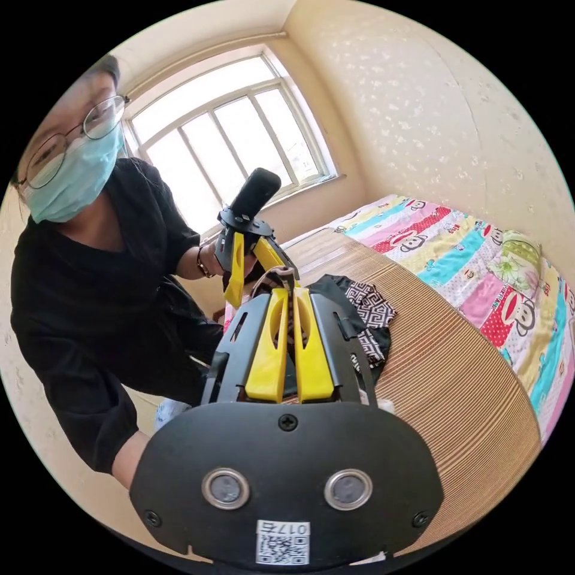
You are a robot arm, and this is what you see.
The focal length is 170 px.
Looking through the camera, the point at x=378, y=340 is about 18.6 inches away.
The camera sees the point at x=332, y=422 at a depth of 1.7 inches.
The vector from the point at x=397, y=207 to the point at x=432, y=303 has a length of 39.0 inches.
